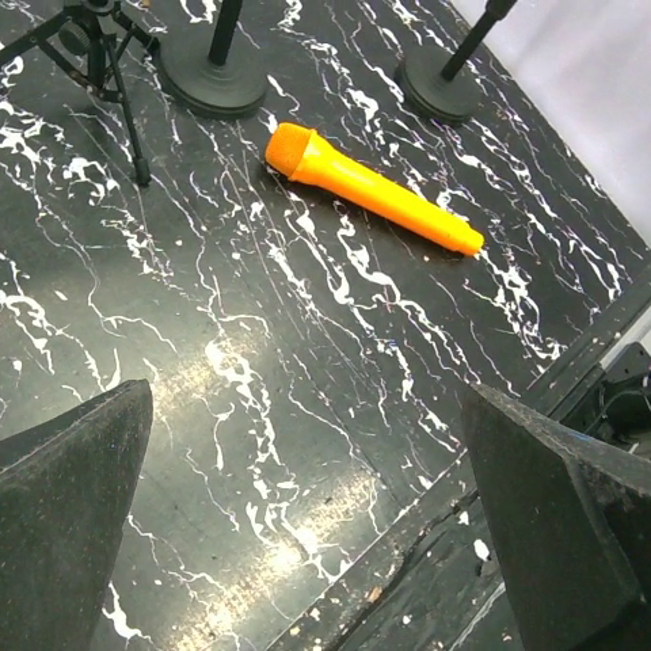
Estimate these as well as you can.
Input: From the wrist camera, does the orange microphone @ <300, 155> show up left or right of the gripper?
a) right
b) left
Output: b)
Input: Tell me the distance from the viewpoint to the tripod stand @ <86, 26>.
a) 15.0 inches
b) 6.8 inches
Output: a)
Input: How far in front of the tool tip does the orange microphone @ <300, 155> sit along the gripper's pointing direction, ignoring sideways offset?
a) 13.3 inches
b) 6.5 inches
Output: a)
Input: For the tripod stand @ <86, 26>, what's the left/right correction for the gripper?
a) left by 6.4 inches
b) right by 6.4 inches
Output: a)
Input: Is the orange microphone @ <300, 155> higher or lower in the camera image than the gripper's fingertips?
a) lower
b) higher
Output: b)
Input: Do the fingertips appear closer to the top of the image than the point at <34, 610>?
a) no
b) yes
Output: b)
